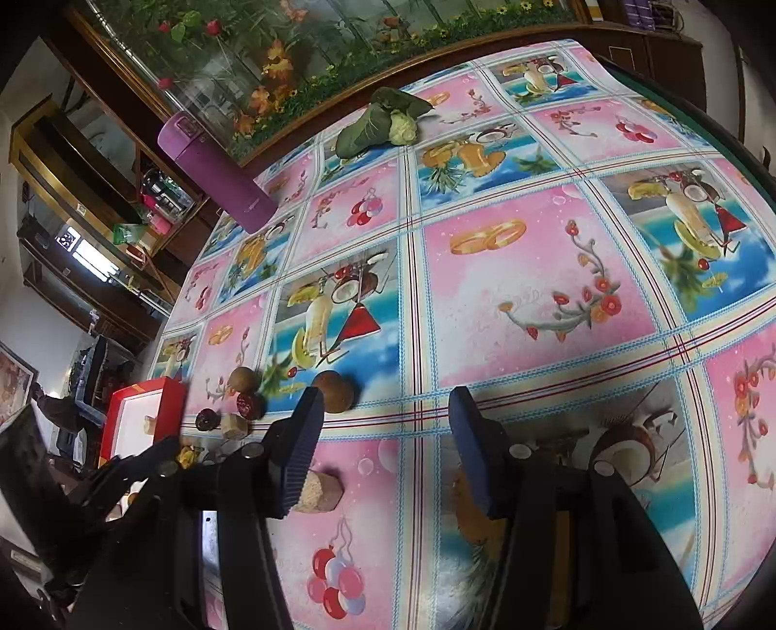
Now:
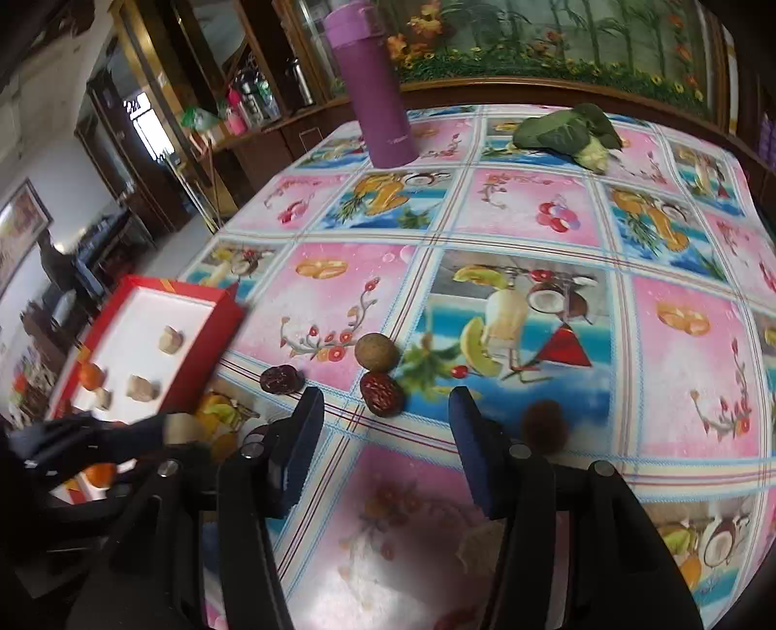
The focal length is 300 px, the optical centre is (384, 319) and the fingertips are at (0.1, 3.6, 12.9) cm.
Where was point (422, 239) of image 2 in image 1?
[271, 284]
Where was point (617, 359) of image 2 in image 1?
[404, 311]
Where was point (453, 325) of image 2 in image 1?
[288, 340]
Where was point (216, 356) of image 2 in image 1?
[178, 423]
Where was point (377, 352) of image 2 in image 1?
[239, 379]
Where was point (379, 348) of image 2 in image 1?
[241, 376]
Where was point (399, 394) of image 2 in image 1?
[259, 402]
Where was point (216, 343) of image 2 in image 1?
[173, 414]
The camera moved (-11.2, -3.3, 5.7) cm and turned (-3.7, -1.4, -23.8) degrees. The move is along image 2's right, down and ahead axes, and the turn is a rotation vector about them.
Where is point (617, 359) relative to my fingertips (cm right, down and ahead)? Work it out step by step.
Match in image 1: (404, 311)
Lens distortion: too large to triangulate
Depth ≈ 13.1 cm
Right of the camera ≈ 13.2 cm
Down from the camera ≈ 2.3 cm
Offset = (right, down, depth) - fingertips = (13.2, 2.3, 13.1) - (0.1, 3.6, 12.9) = (13.1, -1.3, 0.2) cm
Would closing now pinch that exact spot? no
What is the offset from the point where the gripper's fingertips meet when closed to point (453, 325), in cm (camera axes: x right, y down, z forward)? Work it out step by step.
Match in image 1: (288, 340)
Lens distortion: small
Corrected for the turn = (288, 340) rotated by (3.7, 1.4, 23.8) degrees = (299, 282)
Parallax in x = 299 - 453 = -154 px
Pixels from centre = 299 - 384 = -85 px
Depth = (focal length × move right - pixels from centre × move ahead) / parallax = (300 × (-11.2) - (-85) × 5.7) / (-154) = (-3360 - (-484.5)) / (-154) = -2875.5 / (-154) = 18.7 cm
Right of the camera = (x - centre x) × depth / focal length = (453 - 384) × 18.7 / 300 = 4.3 cm
Down from the camera = (y - centre y) × depth / focal length = (325 - 319) × 18.7 / 300 = 0.4 cm
Offset = (right, down, depth) - fingertips = (4.3, 0.4, 18.7) - (0.1, 3.6, 12.9) = (4.2, -3.2, 5.8) cm
Would closing now pinch that exact spot? no
